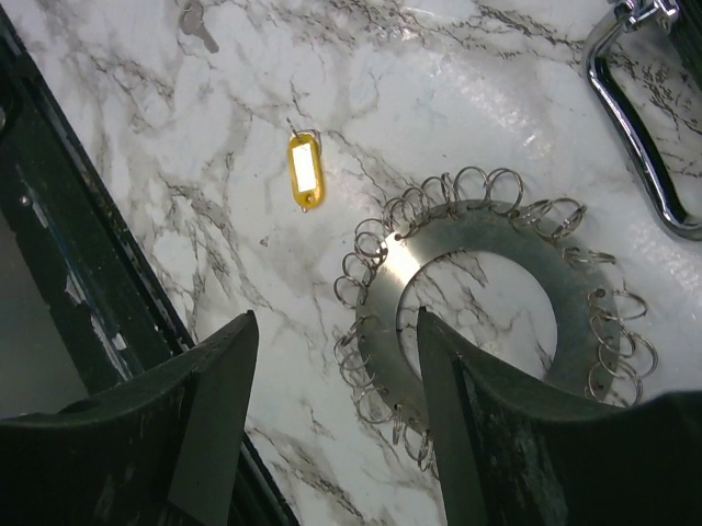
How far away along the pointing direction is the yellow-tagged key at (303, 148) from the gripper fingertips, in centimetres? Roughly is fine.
16 centimetres
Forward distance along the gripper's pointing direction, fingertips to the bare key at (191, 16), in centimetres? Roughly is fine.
28 centimetres
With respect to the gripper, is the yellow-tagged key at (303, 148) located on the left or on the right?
left
